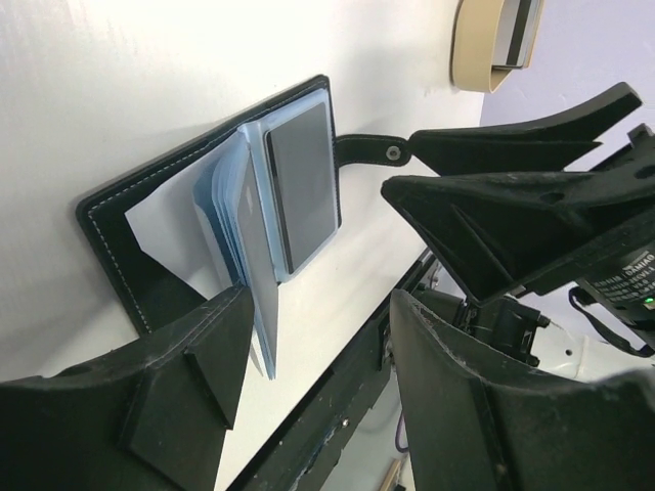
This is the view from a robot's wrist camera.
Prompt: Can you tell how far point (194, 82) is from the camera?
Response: Approx. 0.155 metres

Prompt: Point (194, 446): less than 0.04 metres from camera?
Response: No

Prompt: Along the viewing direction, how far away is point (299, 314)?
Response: Approx. 0.276 metres

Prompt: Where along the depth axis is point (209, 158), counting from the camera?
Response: Approx. 0.167 metres

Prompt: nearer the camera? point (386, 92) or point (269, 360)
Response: Point (269, 360)

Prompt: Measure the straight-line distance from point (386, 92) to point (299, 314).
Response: Approx. 0.180 metres

